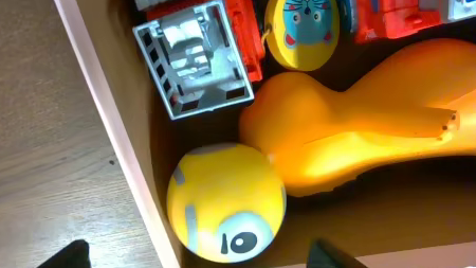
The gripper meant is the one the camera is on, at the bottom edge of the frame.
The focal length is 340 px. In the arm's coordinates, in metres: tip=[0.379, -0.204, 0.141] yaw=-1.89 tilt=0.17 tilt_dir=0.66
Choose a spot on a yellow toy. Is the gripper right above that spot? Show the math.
Yellow toy: at (226, 197)
Going straight down, the gripper lands at: (225, 140)
Offset right in the picture ≈ 0.004 m
Offset up in the picture ≈ -0.020 m
Picture right, in the arm's axes = (cos(yaw), sin(yaw)) = (cos(-1.89), sin(-1.89)) = (-0.314, -0.949)
Picture up, in the arm's axes = (-sin(yaw), cos(yaw)) = (0.949, -0.314)
Move = offset right × picture right + offset up × picture up = 0.004 × (-0.314, -0.949) + (-0.020) × (0.949, -0.314) = (-0.020, 0.002) m
Target = tip + move = (0.379, -0.204) + (-0.020, 0.002) = (0.359, -0.202) m
Length of the move = √((-0.020)² + 0.002²) = 0.02010 m
Lined up (within 0.02 m)? 0.02010 ≥ 0.02, so no
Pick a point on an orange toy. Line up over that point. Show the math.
Orange toy: at (433, 106)
Going straight down, the gripper lands at: (225, 140)
Offset right in the picture ≈ 0.093 m
Offset up in the picture ≈ 0.024 m
Picture right, in the arm's axes = (cos(yaw), sin(yaw)) = (cos(-1.89), sin(-1.89)) = (-0.314, -0.949)
Picture up, in the arm's axes = (-sin(yaw), cos(yaw)) = (0.949, -0.314)
Move = offset right × picture right + offset up × picture up = 0.093 × (-0.314, -0.949) + 0.024 × (0.949, -0.314) = (-0.006, -0.096) m
Target = tip + move = (0.379, -0.204) + (-0.006, -0.096) = (0.373, -0.300) m
Length of the move = √((-0.006)² + (-0.096)²) = 0.096 m
Lined up before the move (within 0.02 m)? 0.096 ≥ 0.02, so no
